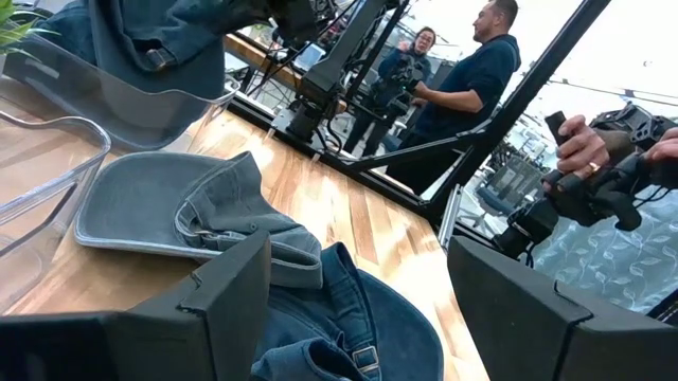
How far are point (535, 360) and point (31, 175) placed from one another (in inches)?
15.66

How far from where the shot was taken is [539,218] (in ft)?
2.816

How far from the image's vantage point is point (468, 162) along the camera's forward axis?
784 millimetres

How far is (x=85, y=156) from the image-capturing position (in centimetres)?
36.3

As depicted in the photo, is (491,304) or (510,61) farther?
(510,61)

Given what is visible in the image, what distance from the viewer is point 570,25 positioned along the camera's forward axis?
0.662 m

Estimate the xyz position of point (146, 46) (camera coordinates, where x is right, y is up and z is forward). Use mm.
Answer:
(-238, 181, 415)

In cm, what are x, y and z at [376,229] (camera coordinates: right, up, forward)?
(6.3, -6.3, 61.8)

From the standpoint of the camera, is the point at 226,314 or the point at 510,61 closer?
the point at 226,314

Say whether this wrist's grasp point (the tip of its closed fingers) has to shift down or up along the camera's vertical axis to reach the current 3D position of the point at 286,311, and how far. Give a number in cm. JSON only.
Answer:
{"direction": "down", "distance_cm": 8.5}

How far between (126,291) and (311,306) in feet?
0.497

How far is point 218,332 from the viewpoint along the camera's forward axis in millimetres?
65

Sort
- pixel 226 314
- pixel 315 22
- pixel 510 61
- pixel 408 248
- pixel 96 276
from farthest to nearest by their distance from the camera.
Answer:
pixel 510 61
pixel 408 248
pixel 315 22
pixel 96 276
pixel 226 314

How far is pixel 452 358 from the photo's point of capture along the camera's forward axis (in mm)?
416

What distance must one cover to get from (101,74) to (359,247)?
382 millimetres

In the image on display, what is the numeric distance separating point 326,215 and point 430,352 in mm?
277

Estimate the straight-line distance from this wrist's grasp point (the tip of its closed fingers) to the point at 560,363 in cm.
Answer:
5.7

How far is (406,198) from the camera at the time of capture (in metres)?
0.807

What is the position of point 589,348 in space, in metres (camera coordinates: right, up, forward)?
(0.042, -0.026, 0.057)

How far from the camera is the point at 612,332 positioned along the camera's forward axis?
53 mm

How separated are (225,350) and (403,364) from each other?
291mm

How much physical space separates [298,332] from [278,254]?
69 mm

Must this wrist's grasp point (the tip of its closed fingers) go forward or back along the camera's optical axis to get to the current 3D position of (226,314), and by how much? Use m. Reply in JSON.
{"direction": "back", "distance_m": 0.041}

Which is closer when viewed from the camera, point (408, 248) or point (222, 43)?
point (222, 43)

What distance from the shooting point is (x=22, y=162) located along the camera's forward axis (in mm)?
310

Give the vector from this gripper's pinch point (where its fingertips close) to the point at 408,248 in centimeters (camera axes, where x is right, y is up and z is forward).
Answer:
(11.1, -7.9, 51.2)

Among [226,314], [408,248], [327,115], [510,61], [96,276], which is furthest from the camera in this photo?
[510,61]
